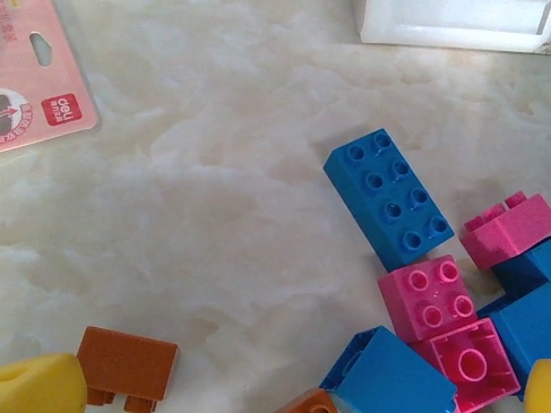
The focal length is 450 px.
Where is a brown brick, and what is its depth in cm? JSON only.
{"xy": [129, 364], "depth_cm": 15.1}
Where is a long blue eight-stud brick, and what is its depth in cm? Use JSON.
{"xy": [390, 197], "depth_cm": 21.0}
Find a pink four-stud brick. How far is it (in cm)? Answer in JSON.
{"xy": [433, 297], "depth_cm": 19.6}
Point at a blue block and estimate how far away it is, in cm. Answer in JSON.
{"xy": [394, 387], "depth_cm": 16.6}
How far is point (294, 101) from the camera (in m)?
0.241
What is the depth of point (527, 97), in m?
0.278
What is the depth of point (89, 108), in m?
0.212
